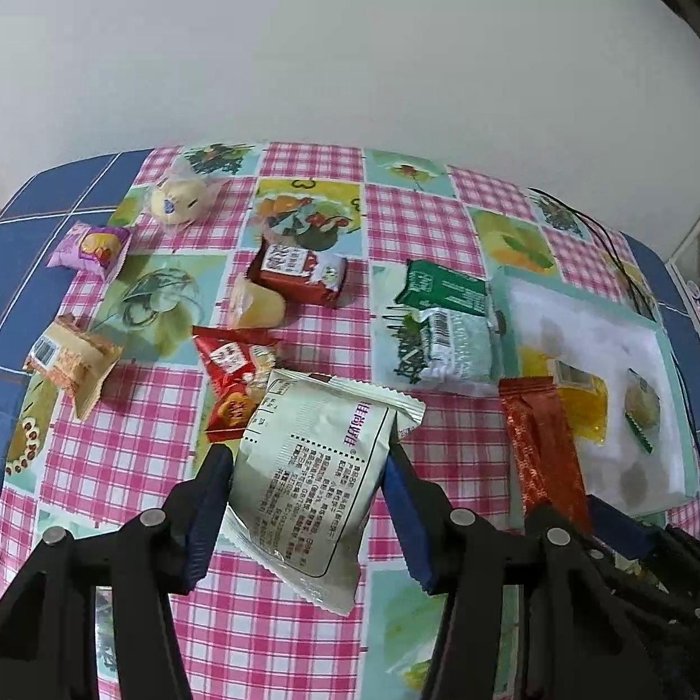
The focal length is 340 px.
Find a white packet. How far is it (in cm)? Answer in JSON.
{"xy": [309, 465], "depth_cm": 10.7}
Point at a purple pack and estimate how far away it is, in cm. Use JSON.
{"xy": [89, 248], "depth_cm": 25.6}
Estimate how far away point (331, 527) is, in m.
0.10
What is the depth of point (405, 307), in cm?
28.0
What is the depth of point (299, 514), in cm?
10.0
